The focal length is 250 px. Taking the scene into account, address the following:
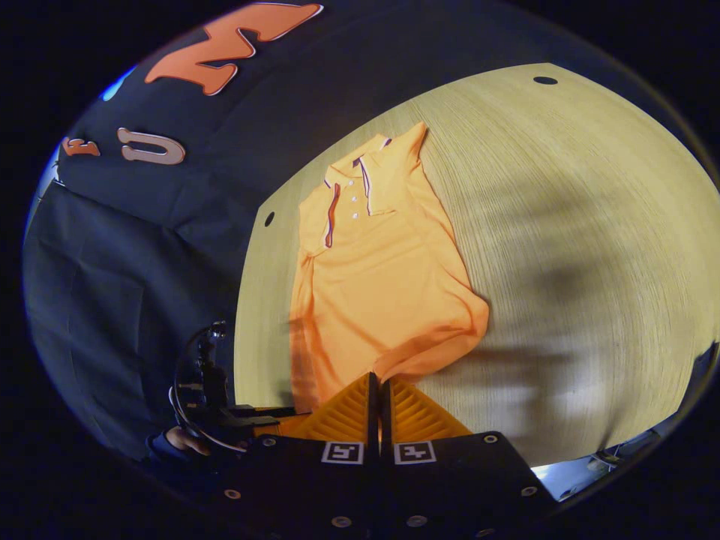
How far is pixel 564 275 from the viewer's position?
6.56 inches

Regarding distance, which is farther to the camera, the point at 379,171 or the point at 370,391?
the point at 379,171

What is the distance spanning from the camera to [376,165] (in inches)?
15.92

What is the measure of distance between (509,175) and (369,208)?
0.720 feet

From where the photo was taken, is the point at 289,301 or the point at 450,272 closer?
the point at 450,272

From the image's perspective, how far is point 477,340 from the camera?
0.197m

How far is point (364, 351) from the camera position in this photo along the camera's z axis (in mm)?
282

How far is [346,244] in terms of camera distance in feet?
1.247

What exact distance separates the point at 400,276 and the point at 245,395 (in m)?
0.476

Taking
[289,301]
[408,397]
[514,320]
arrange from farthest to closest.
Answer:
[289,301] > [514,320] > [408,397]

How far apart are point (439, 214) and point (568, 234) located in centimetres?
15.8

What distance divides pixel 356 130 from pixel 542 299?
0.596 m

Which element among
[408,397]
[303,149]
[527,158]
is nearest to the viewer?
[408,397]

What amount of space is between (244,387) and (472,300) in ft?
1.728

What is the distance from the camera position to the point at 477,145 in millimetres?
279

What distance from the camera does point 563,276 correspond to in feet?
0.549

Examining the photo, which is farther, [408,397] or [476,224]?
[476,224]

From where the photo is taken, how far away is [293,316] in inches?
15.65

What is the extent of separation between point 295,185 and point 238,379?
601mm

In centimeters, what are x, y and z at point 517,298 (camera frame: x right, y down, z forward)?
(15.0, 3.0, 19.4)

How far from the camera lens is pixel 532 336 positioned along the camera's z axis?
170 mm

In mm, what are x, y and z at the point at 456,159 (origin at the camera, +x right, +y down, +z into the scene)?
(138, -185, 298)

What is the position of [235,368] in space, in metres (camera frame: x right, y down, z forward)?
(-0.321, 0.280, 0.508)
